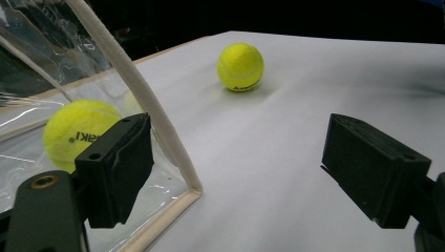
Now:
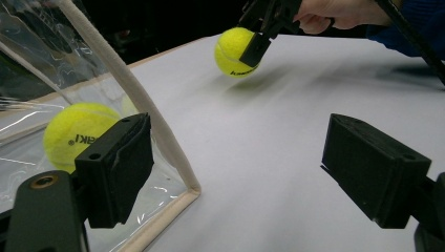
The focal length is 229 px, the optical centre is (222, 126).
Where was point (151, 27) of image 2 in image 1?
[152, 26]
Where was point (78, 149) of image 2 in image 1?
[78, 147]
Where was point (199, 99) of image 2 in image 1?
[201, 98]
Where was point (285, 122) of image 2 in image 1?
[287, 123]
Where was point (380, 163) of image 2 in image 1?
on the gripper
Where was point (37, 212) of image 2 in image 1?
on the gripper
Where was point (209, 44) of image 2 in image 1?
[211, 43]
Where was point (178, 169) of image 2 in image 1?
[180, 169]
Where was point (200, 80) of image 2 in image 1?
[202, 79]
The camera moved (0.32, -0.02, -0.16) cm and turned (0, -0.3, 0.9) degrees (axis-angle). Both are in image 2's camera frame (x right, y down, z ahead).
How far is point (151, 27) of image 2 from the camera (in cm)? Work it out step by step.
In image 1: (152, 26)
Lens distortion: small
With the camera's turn undone = (152, 26) rotated by (0, 0.3, -0.9) degrees = (152, 27)
Shift in x = 152 - 151 = 1 px, too small to triangulate
Estimated depth ≈ 168.3 cm
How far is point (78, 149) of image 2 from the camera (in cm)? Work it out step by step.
In image 1: (78, 147)
Lens distortion: small
With the camera's turn undone = (78, 147) rotated by (0, 0.3, -0.9) degrees = (80, 149)
Shift in x = 80 - 78 = 2 px, too small to triangulate
Estimated depth ≈ 17.5 cm
